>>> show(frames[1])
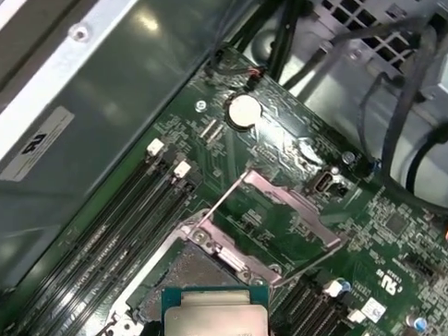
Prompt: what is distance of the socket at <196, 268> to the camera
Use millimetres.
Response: 223 millimetres

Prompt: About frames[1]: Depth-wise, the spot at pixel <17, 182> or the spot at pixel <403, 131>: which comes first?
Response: The spot at pixel <17, 182>

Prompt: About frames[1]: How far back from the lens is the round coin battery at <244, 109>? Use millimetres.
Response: 234 millimetres

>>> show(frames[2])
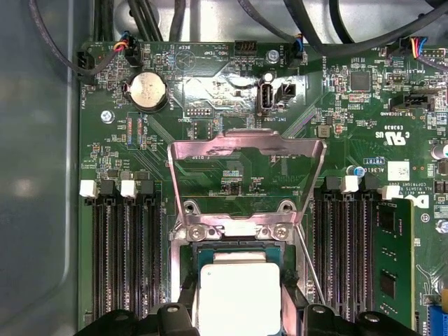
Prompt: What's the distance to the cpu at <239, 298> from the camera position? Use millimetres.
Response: 144 millimetres

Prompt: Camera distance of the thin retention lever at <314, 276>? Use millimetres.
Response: 156 millimetres

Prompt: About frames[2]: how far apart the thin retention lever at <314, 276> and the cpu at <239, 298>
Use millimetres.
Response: 45 millimetres

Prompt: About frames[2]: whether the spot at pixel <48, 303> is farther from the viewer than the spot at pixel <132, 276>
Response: No

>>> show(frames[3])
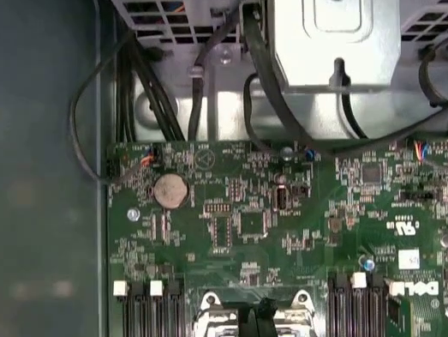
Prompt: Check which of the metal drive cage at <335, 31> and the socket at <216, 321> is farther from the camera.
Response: The socket

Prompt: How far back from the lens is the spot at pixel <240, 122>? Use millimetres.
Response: 226 millimetres

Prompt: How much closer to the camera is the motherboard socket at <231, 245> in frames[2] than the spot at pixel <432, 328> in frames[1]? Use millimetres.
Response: 87 millimetres

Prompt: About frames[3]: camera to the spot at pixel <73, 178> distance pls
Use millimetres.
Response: 175 millimetres

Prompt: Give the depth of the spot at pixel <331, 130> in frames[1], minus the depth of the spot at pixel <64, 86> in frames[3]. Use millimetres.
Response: 75 millimetres

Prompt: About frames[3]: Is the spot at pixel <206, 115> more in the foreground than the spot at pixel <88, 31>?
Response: No

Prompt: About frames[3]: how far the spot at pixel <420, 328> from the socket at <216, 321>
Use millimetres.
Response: 131 millimetres

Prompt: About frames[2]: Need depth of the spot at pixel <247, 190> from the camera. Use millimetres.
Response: 159 millimetres

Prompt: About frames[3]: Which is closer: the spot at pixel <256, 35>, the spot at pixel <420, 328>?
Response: The spot at pixel <256, 35>

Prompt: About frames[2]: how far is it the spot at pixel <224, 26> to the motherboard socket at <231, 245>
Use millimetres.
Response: 134 millimetres

